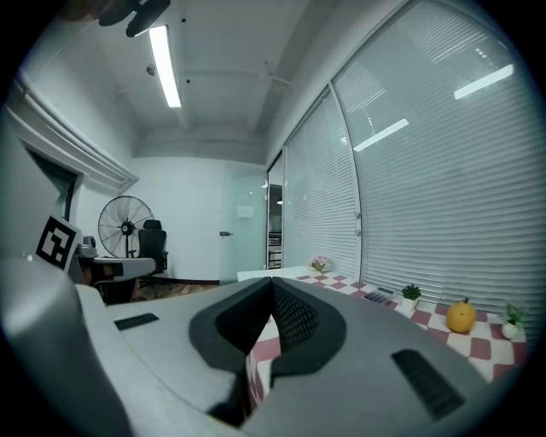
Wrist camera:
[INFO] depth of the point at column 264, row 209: 2.49 m
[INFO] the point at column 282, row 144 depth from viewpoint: 1.75 m
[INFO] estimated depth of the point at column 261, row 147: 2.68 m
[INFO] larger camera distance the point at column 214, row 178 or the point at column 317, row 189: The point at column 214, row 178
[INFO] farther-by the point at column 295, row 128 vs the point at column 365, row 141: 0.82 m
